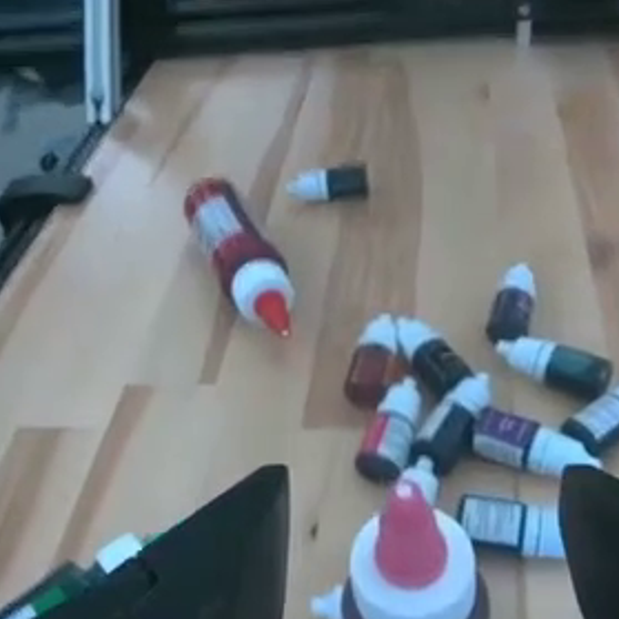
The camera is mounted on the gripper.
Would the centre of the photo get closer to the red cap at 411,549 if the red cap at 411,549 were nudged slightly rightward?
No
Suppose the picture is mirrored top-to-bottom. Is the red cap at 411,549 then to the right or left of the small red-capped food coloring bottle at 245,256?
Right
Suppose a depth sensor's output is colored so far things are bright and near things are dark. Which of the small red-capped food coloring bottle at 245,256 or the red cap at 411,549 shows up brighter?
The small red-capped food coloring bottle
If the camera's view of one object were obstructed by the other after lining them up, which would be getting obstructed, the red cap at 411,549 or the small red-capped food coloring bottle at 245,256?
The small red-capped food coloring bottle
